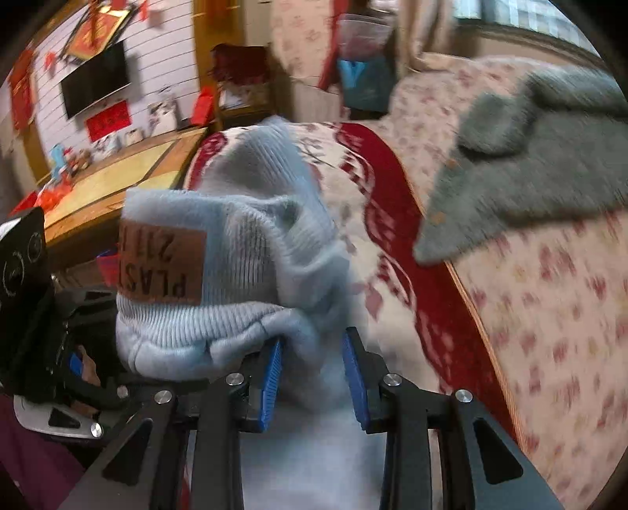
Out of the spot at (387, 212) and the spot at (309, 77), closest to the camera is the spot at (387, 212).
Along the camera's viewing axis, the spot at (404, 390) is 7 centimeters out.
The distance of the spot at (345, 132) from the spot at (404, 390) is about 66 centimeters.
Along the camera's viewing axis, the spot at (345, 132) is 57 centimeters out.
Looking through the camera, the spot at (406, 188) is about 48 centimeters away.
